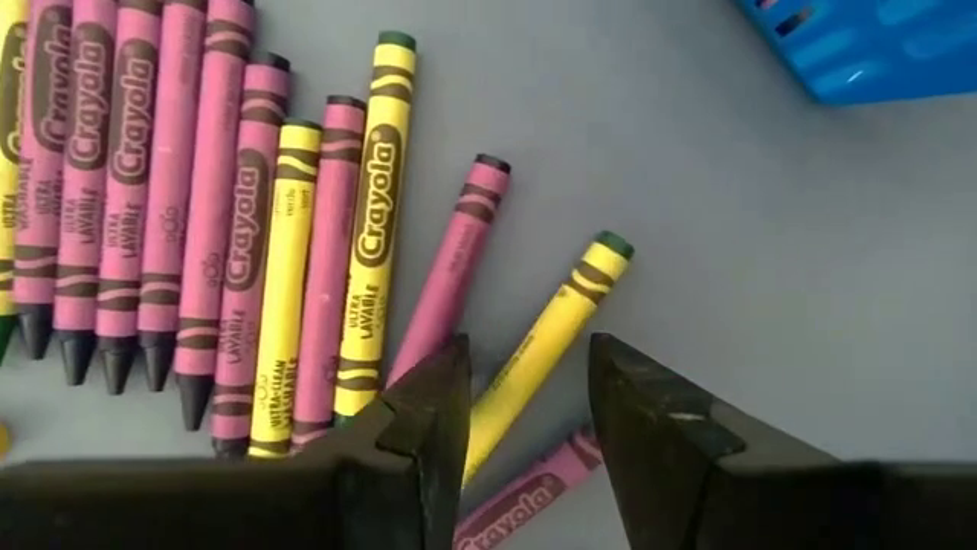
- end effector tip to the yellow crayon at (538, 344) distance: 0.7 cm
